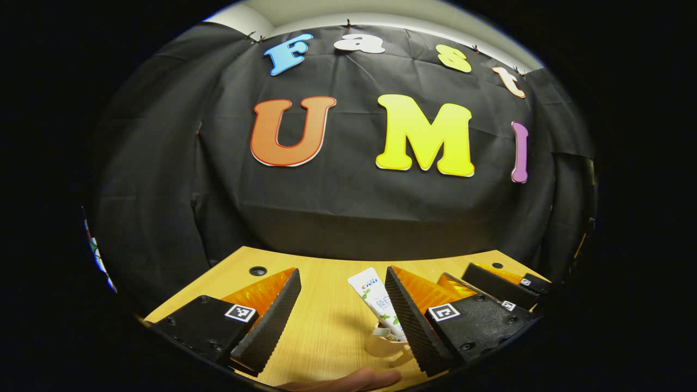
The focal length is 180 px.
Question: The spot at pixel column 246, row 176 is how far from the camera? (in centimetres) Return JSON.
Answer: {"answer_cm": 51.0}

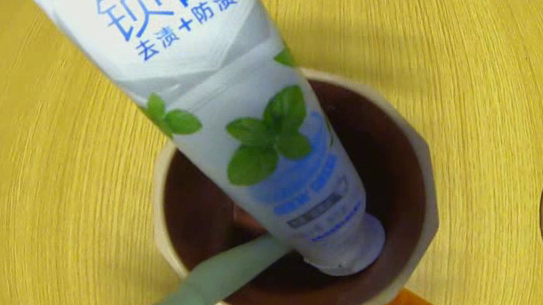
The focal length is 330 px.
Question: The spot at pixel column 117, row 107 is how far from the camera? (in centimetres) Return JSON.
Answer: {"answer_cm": 17.6}

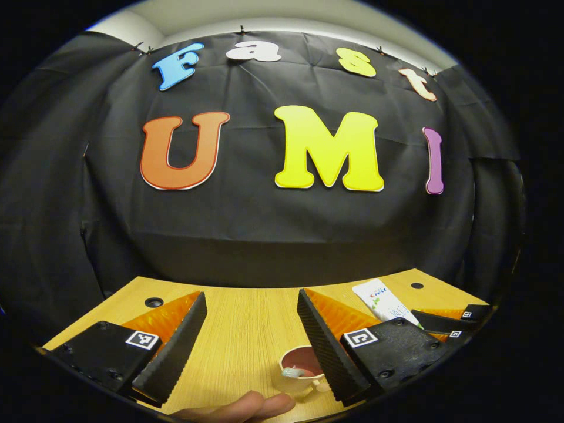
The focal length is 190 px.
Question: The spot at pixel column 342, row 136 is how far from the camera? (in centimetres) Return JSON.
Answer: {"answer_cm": 52.6}

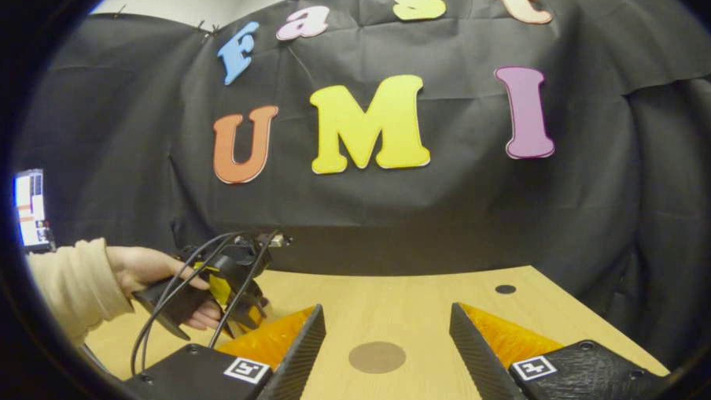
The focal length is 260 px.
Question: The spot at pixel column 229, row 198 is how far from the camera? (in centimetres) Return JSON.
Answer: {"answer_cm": 85.3}

